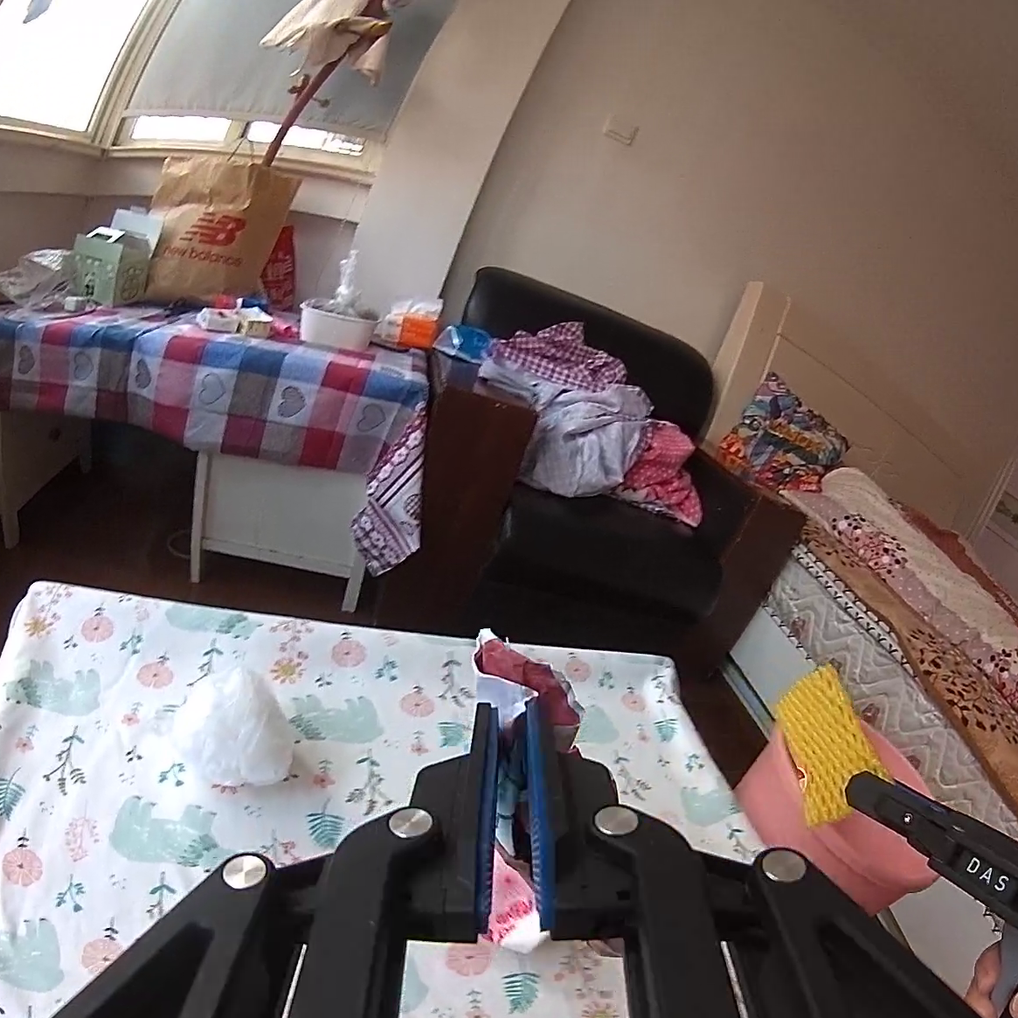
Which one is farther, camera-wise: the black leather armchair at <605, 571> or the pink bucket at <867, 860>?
That's the black leather armchair.

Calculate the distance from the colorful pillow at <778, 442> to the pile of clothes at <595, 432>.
approx 78.7 cm

